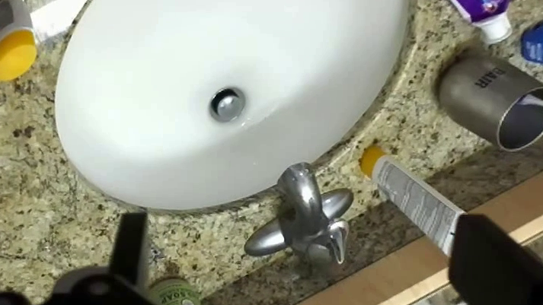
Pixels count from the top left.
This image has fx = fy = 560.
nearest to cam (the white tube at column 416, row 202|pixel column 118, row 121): pixel column 118, row 121
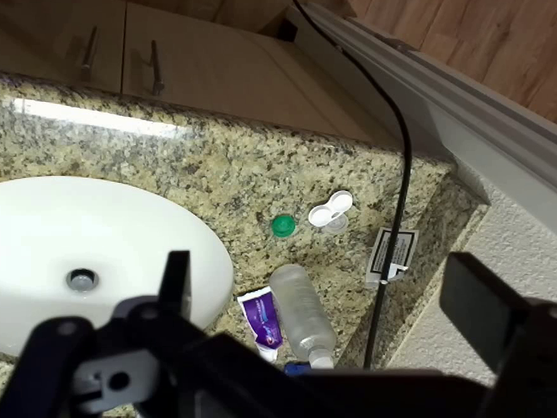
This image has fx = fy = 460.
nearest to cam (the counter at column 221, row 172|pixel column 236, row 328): the counter at column 221, row 172
